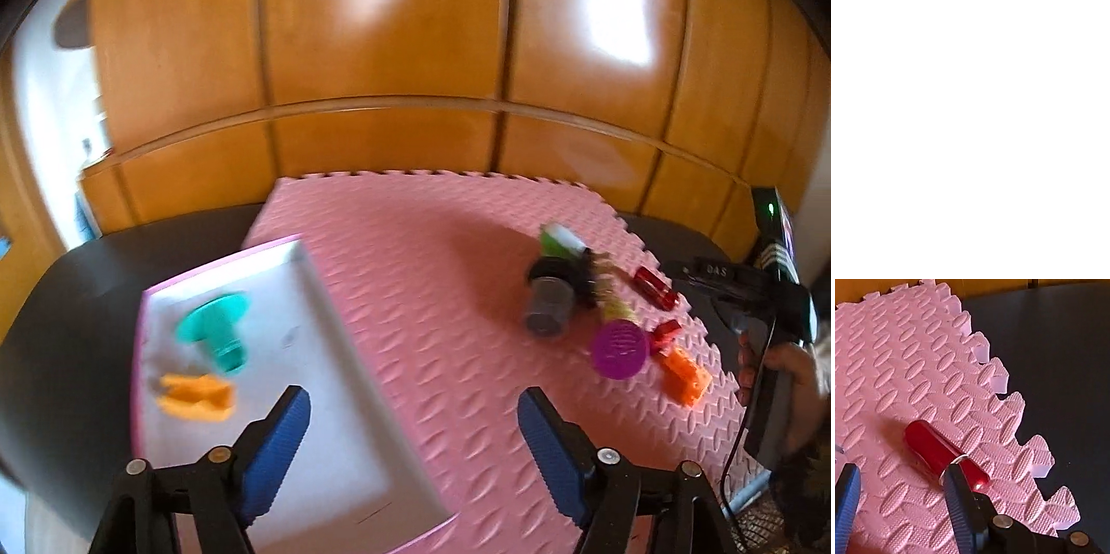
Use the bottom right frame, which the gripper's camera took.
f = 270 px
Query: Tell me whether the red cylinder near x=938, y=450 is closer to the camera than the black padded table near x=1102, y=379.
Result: yes
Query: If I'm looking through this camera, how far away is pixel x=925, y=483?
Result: 18.2 centimeters
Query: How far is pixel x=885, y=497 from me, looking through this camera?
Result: 17.6 centimeters
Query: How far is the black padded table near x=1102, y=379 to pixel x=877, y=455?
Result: 23.4 centimeters
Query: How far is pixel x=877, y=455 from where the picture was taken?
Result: 19.5 centimeters
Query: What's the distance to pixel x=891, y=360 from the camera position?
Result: 26.1 centimeters
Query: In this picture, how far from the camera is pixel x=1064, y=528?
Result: 15.9 centimeters
